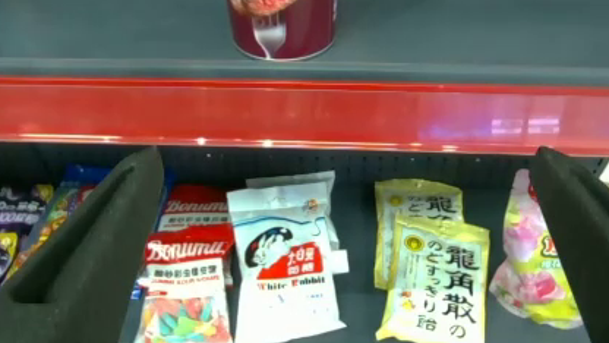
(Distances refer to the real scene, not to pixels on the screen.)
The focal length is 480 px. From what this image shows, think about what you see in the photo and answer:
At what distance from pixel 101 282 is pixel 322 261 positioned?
21.68 inches

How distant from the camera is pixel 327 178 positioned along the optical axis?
733 millimetres

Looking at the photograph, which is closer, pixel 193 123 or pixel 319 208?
pixel 193 123

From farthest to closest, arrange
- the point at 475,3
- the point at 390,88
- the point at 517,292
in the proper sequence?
1. the point at 517,292
2. the point at 475,3
3. the point at 390,88

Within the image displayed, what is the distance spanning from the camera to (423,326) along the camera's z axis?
1.897 feet

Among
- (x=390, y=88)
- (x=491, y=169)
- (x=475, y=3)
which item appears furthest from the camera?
(x=491, y=169)

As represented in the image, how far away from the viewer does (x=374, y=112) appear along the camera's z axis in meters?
0.272

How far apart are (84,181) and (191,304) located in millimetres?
284

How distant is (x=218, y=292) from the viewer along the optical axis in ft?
2.015

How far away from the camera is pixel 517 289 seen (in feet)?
1.944

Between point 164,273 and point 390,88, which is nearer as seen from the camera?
point 390,88

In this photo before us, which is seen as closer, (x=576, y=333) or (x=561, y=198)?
(x=561, y=198)

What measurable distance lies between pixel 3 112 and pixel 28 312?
0.261 m

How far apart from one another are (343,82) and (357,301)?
421 mm

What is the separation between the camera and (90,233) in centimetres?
9.2

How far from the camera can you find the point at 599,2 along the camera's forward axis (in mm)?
331

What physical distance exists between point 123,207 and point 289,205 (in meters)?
0.567

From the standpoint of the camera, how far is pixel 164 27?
0.317 metres

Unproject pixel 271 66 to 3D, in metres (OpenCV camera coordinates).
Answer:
(-0.019, -0.059, 0.274)

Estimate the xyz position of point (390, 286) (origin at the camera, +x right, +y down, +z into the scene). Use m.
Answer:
(0.111, 0.151, 0.626)

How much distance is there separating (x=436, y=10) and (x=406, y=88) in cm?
8.7

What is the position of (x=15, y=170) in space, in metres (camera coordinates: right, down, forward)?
(-0.479, -0.001, 0.787)

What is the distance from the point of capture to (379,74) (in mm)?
271
